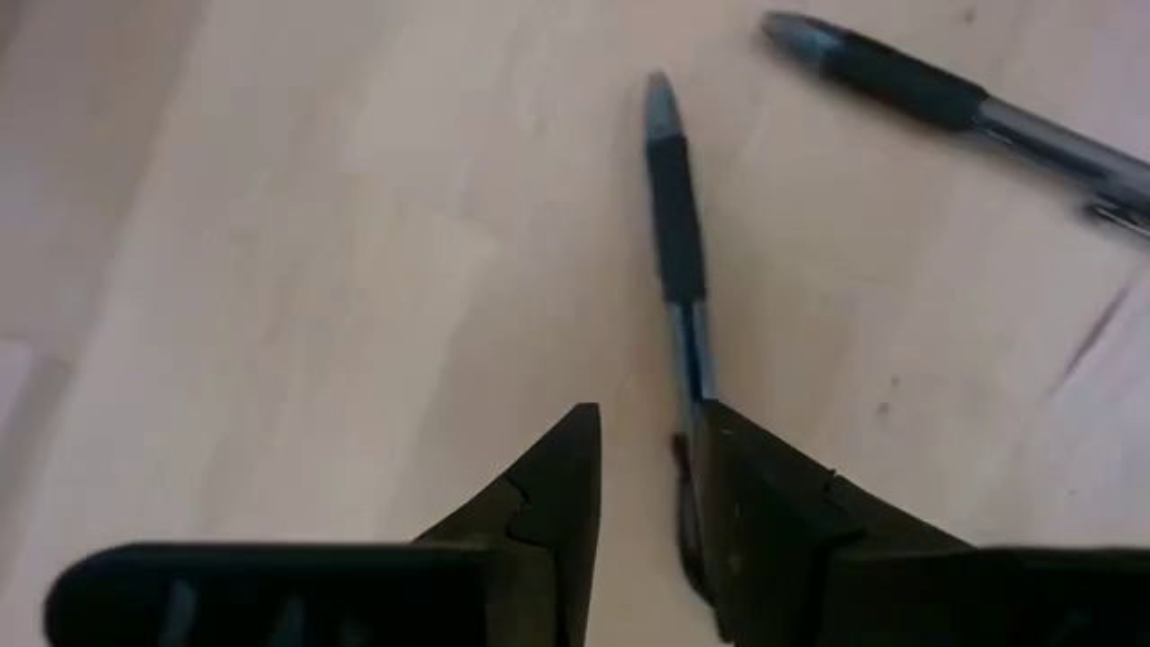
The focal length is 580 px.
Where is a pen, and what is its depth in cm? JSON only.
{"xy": [931, 96], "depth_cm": 13.4}
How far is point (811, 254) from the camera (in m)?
0.144
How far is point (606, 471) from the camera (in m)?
0.151
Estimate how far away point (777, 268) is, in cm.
14.5
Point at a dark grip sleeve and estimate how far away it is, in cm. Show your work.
Pixel: (669, 168)
Edge pixels: (667, 139), (685, 302)
Span in the image = sqrt((685 - 667)**2 + (302 - 139)**2) = 164 px
Real span ~ 3.9 cm
Depth = focal length * real span / span in the image = 580 * 3.9 / 164 = 13.8 cm
